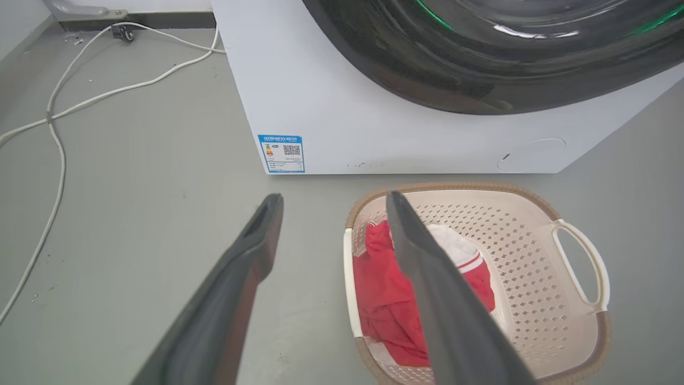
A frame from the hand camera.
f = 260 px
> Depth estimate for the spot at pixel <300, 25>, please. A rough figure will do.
Approx. 11 in.
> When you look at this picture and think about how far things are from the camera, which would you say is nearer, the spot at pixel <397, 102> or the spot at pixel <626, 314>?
The spot at pixel <397, 102>.
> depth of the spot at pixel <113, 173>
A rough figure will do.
Approx. 22 in.
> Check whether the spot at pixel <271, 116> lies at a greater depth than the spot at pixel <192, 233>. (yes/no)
No.
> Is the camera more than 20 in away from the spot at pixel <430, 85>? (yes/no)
No.
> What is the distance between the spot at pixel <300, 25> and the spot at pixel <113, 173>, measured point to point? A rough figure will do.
Approx. 22 in.
